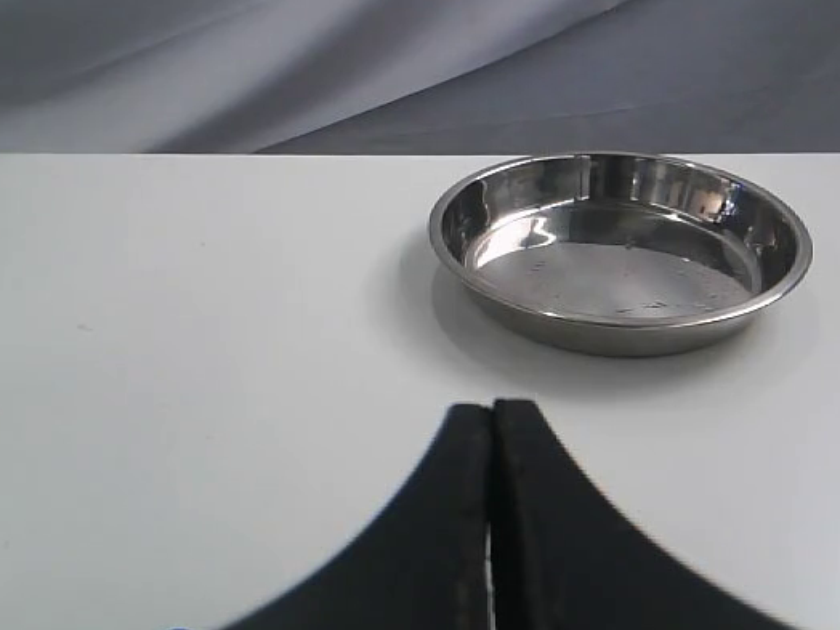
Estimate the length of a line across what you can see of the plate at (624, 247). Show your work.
Actual span ≈ 22.1 cm
Edges: (436, 254), (811, 254)
Apparent span = 811 - 436 = 375 px
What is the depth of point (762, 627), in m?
0.060
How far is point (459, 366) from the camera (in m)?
0.439
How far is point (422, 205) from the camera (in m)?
0.607
